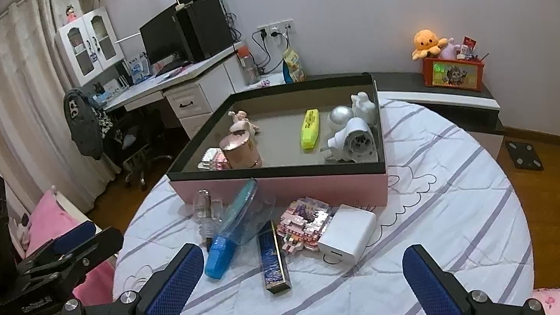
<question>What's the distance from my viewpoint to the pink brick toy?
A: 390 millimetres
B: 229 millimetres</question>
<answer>B</answer>
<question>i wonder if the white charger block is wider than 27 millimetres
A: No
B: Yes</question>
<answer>B</answer>
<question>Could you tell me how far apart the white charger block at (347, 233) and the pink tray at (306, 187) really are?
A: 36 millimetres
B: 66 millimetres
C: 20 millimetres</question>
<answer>B</answer>
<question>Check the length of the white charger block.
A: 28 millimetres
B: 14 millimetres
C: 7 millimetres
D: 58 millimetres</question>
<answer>D</answer>
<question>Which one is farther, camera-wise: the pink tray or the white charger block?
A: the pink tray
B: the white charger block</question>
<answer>A</answer>
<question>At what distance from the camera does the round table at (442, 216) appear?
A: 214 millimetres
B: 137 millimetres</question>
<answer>A</answer>
